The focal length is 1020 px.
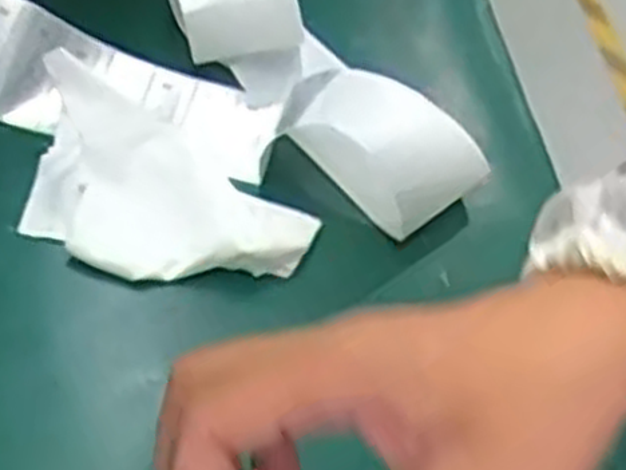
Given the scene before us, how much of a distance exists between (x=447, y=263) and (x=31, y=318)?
0.745ft

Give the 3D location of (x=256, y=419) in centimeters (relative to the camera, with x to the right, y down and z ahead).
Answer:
(-1.6, 5.2, 28.7)

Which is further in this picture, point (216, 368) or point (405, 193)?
point (405, 193)

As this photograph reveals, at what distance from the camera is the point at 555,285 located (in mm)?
305

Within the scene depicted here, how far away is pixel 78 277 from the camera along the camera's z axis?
1.739ft

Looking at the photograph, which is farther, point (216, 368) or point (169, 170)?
point (169, 170)

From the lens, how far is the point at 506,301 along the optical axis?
0.304 metres

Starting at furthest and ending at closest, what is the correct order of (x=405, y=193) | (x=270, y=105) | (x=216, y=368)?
(x=270, y=105) > (x=405, y=193) > (x=216, y=368)

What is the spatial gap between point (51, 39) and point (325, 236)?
197 millimetres

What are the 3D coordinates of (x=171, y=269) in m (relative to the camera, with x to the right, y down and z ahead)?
(-0.074, 0.018, 0.530)

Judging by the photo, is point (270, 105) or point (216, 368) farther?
point (270, 105)

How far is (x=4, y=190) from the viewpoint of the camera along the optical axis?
0.554 meters

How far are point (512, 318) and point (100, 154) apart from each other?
1.093 feet

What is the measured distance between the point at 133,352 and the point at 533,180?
24.7 cm

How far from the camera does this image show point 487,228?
584 millimetres

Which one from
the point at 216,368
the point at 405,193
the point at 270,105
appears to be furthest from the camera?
the point at 270,105

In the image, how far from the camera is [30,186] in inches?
22.12

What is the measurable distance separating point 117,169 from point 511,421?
13.51 inches

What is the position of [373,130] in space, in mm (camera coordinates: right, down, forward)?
(30, -54, 553)

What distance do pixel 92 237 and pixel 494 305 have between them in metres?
0.283

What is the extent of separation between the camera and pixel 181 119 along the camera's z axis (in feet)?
1.977

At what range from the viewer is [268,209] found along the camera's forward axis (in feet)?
1.866

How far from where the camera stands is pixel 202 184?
57.6cm
